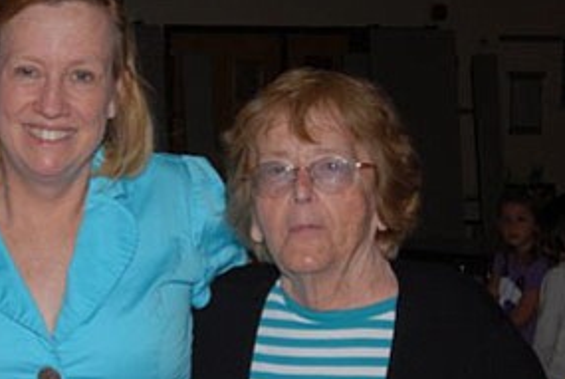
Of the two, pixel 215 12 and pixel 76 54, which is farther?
pixel 215 12

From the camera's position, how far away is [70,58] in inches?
84.5

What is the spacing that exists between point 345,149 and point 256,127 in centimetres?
14

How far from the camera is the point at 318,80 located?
7.21 feet

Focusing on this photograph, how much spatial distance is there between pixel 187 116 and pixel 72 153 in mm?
11664

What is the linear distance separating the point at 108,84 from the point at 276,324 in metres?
0.43

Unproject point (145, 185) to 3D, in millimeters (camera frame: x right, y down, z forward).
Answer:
(-206, -6, 2280)

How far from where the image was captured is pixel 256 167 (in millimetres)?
2217

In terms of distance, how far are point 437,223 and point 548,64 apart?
96.1 inches

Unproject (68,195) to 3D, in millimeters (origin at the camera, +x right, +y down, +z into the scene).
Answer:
(-313, 8, 2204)

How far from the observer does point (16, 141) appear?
2.12m

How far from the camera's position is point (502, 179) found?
1513cm

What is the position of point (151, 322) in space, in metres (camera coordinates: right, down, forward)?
(-0.19, 0.19, 2.16)

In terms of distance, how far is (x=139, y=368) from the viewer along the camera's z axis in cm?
213

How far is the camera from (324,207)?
2144 mm

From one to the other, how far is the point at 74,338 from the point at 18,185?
249 mm

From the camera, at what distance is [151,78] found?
13.1 meters

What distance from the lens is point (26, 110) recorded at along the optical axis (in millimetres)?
2120

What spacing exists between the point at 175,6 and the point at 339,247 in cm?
1174

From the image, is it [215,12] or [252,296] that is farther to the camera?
[215,12]

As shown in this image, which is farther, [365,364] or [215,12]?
[215,12]
